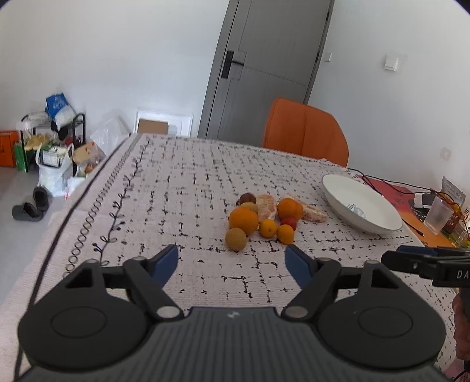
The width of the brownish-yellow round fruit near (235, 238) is 2.5 cm.
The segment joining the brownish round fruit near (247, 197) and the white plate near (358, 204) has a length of 29.2 cm.
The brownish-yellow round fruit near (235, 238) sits 25.2 cm from the camera.
